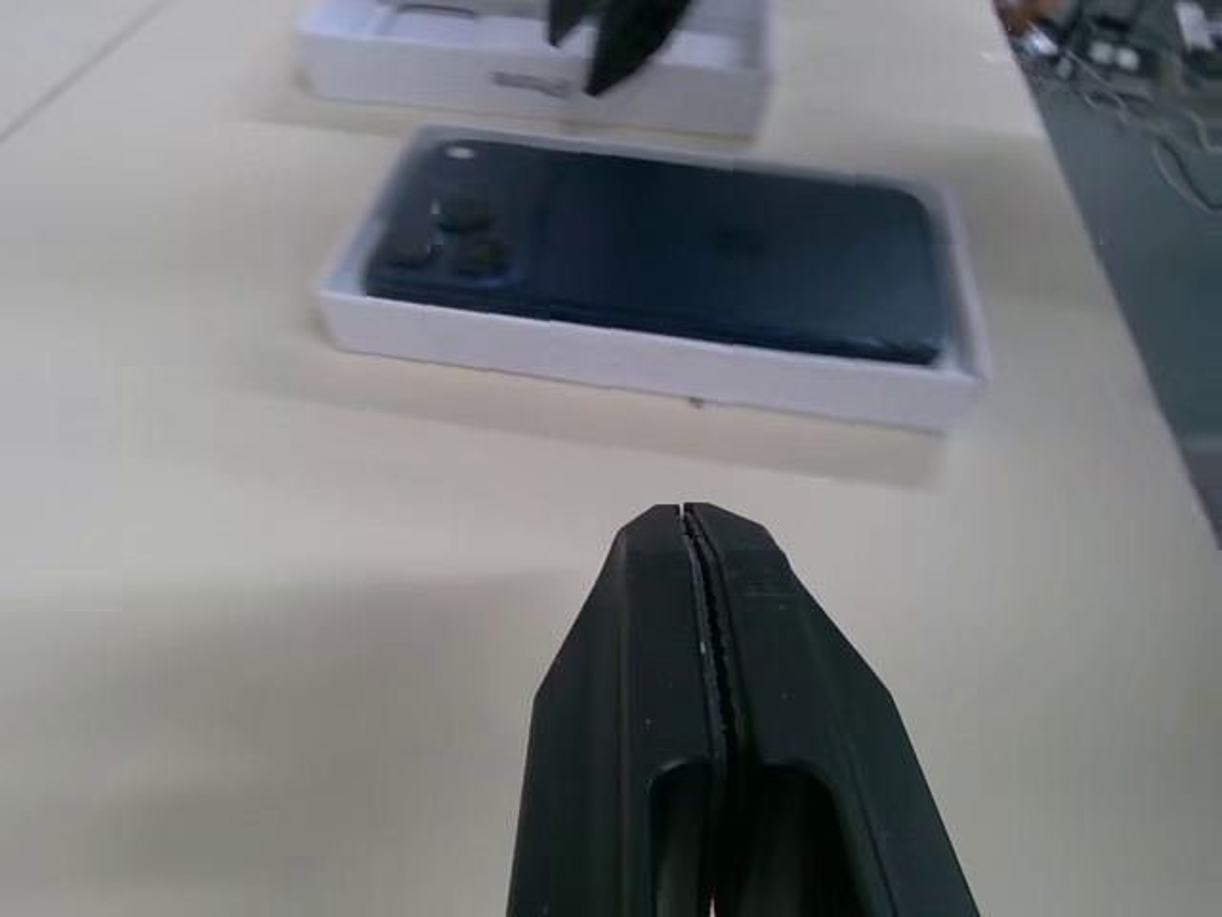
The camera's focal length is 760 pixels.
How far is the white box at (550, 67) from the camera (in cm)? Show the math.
Real span ≈ 17.7 cm
Edge pixels: (304, 67), (774, 67)
Apparent span = 774 − 304 = 470 px
Depth = focal length × real span ÷ apparent span = 760 × 17.7 ÷ 470 = 28.6 cm
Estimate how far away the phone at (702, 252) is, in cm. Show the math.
Real span ≈ 15.0 cm
Edge pixels: (388, 221), (941, 276)
Apparent span = √((941 − 388)² + (276 − 221)²) = 556 px
Depth = focal length × real span ÷ apparent span = 760 × 15.0 ÷ 556 = 20.5 cm
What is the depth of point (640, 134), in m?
0.277
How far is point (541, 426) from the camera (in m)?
0.191
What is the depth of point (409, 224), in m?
0.204
